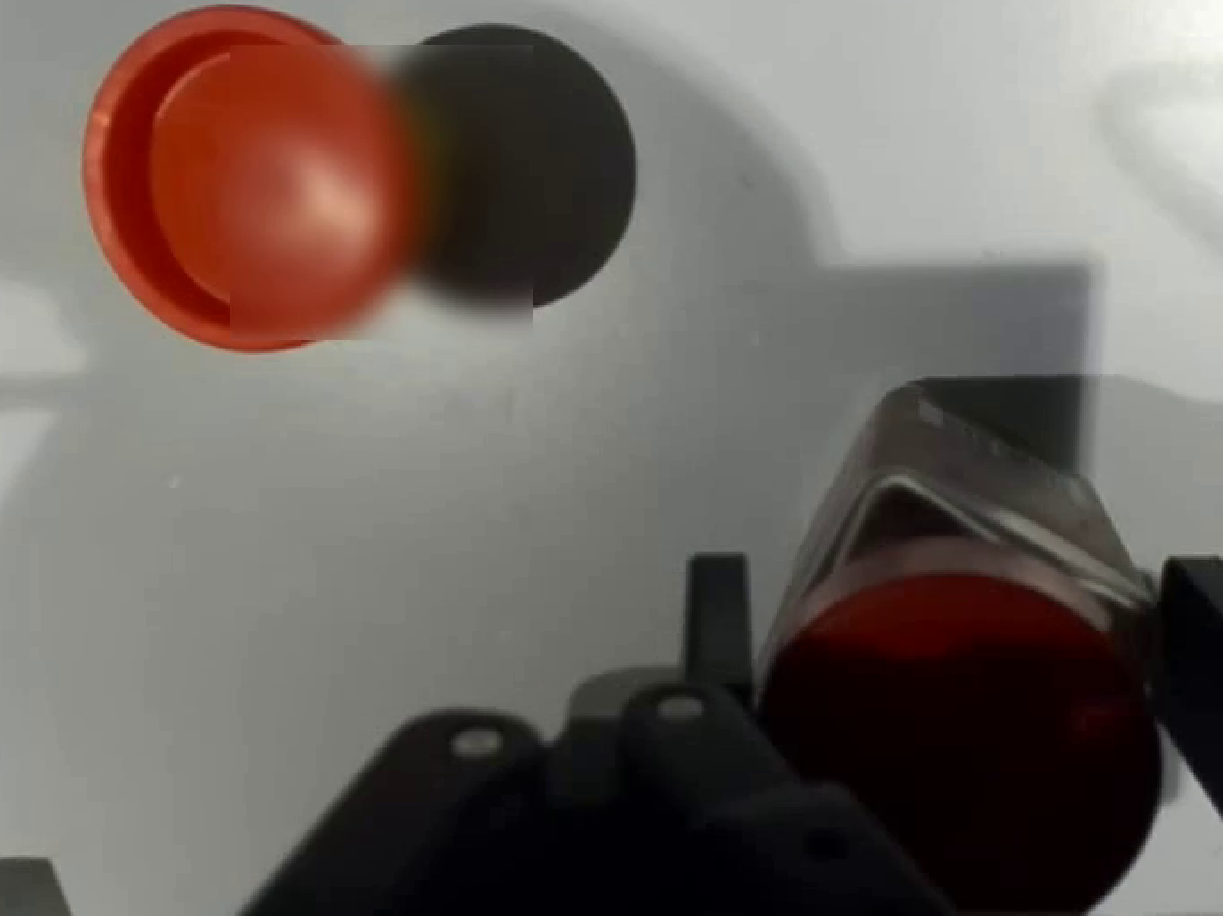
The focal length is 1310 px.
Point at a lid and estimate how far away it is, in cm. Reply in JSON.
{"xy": [243, 148], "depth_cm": 19.7}
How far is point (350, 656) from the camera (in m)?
0.270
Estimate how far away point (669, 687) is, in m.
0.126
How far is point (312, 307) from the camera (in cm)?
20.0
